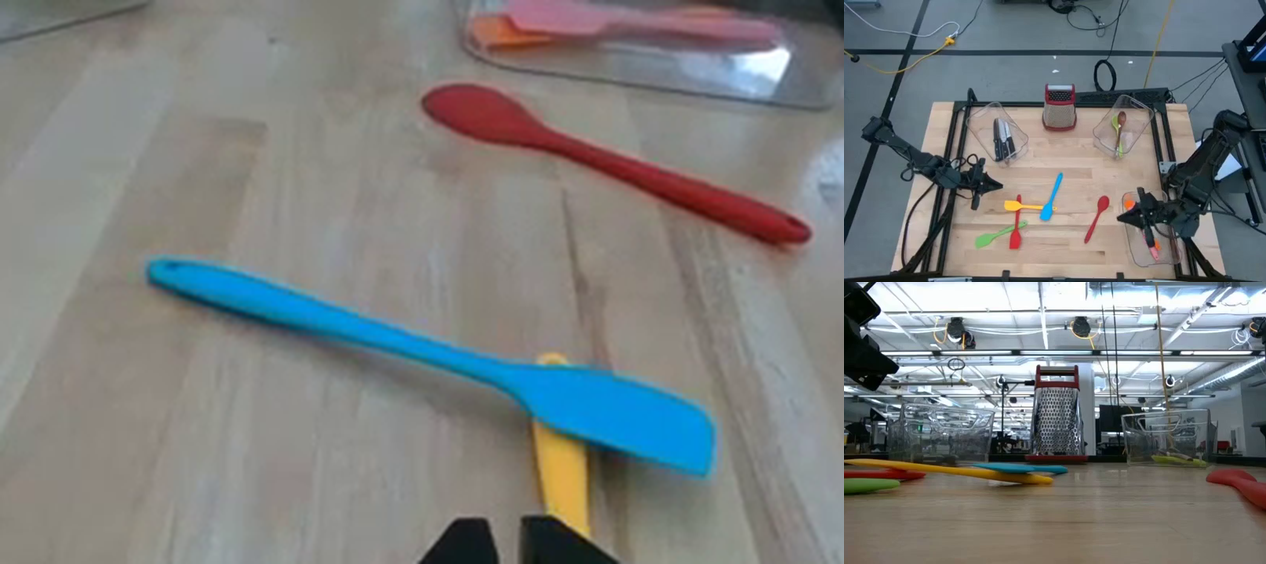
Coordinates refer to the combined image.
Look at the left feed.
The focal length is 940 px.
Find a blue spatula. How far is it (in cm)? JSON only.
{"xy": [434, 362], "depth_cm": 31.2}
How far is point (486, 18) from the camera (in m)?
0.555
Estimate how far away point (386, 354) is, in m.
0.330
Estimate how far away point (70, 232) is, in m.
0.353
